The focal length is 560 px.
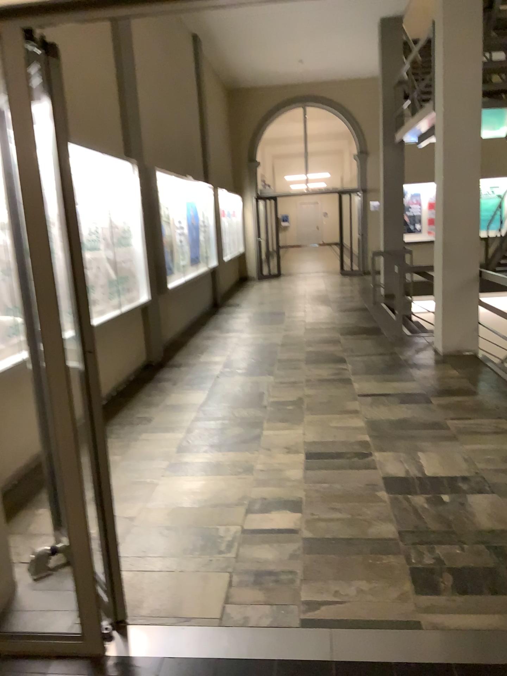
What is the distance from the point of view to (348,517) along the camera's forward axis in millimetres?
2803

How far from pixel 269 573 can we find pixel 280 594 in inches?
5.8

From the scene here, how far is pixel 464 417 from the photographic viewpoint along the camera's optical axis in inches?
159

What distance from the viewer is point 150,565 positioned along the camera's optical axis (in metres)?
2.49

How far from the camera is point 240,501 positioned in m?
3.04

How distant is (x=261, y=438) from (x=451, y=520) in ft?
4.90

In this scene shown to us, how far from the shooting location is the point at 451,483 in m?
3.09

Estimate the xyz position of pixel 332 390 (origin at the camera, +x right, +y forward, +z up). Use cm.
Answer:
(68, 476, -51)

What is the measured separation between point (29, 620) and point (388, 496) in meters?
1.80

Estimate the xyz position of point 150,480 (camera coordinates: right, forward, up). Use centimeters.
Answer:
(-61, 335, -89)

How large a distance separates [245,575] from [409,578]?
26.7 inches

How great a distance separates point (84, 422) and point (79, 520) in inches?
13.2

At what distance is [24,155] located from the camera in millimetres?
1727

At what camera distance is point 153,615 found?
2170 mm

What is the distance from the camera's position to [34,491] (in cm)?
201

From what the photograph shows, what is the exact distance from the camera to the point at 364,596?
2205mm

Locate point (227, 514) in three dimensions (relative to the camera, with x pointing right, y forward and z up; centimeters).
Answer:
(-13, 290, -95)
